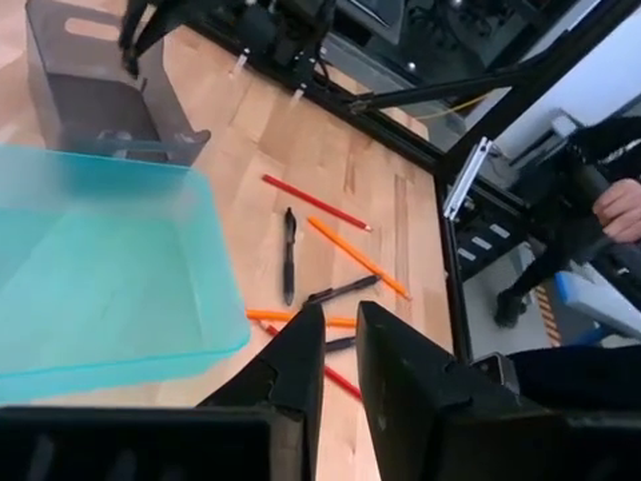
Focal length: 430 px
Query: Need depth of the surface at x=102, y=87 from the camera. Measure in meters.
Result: Approximately 0.496 m.
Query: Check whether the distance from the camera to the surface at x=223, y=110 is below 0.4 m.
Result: No.
